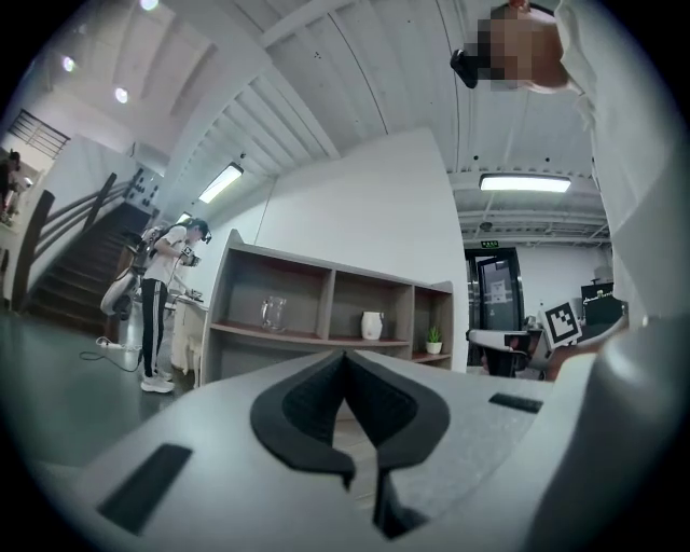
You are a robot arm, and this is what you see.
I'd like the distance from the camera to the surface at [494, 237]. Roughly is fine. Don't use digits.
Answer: eight feet
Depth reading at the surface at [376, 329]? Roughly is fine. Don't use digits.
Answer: two feet
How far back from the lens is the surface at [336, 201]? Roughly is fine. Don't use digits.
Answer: four feet
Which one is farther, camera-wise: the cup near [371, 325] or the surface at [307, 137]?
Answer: the surface at [307, 137]
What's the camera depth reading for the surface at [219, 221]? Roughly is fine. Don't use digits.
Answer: nine feet
